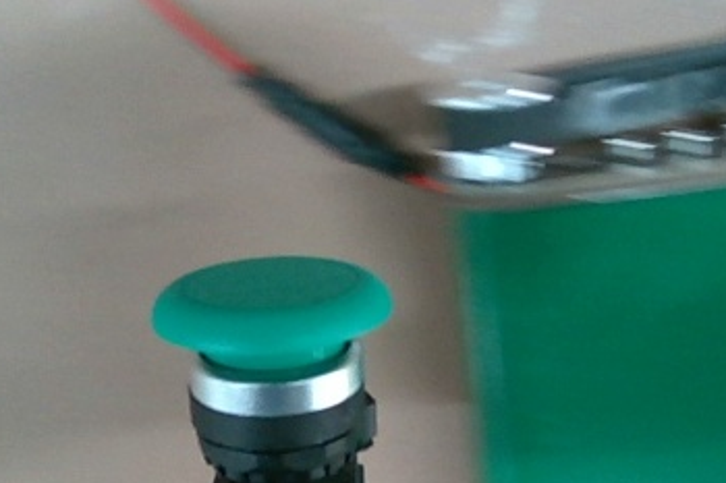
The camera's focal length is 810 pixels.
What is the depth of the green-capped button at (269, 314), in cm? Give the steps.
Actual size ≈ 3.7 cm
Edge pixels: (152, 314), (388, 314)
Apparent size = 388 - 152 = 236 px
Depth = focal length · actual size / apparent size = 810 · 3.7 / 236 = 12.7 cm
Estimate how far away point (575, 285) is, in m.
0.202
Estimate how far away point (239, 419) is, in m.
0.121
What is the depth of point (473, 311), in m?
0.210
